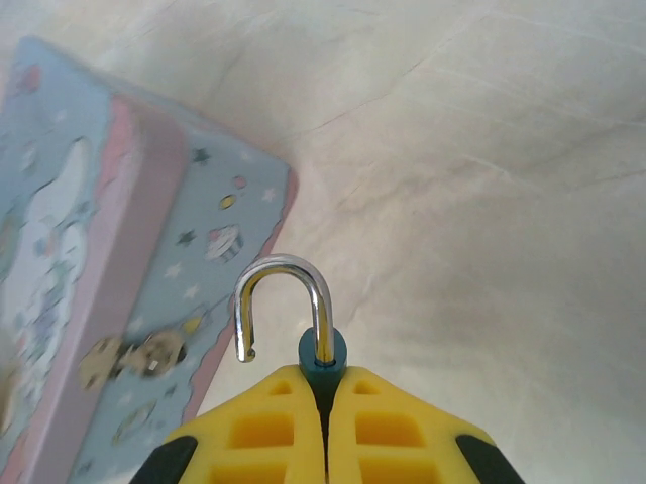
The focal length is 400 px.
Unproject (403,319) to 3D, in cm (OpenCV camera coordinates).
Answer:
(3.0, 2.7, 14.0)

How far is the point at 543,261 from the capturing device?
4.55 inches

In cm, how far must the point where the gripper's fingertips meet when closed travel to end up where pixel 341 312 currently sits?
6.4

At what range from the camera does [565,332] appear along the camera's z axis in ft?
0.365

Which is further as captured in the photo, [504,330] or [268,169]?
[268,169]

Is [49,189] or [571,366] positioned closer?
[571,366]

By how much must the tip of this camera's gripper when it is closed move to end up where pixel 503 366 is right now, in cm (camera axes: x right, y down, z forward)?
(5.5, 0.2, 2.7)

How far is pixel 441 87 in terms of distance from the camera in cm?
13.7

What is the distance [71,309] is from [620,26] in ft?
0.611

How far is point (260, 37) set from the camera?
0.193 metres

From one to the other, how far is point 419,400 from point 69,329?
11.7 centimetres

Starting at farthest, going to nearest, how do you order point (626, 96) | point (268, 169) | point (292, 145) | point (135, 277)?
1. point (292, 145)
2. point (268, 169)
3. point (135, 277)
4. point (626, 96)

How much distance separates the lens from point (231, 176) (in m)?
0.140

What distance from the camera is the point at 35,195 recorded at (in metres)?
0.152

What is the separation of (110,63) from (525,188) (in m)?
0.293

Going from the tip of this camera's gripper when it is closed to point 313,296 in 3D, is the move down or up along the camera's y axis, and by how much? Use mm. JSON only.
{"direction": "up", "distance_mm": 24}

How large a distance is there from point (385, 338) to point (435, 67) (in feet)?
0.323

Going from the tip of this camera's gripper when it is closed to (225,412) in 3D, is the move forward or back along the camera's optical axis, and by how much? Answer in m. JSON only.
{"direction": "back", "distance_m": 0.021}

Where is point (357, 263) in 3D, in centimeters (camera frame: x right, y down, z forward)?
(1.5, 0.8, 15.2)

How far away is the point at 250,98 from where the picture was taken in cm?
19.4

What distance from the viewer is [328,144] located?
165 millimetres

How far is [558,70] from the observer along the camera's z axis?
0.117 metres

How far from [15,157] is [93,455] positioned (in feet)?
0.420

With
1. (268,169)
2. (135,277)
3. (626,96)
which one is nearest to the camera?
(626,96)

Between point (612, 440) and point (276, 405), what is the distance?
9.3cm

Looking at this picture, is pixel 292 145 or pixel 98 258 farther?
pixel 292 145

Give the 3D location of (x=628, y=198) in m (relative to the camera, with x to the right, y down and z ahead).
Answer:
(0.083, -0.012, 0.105)
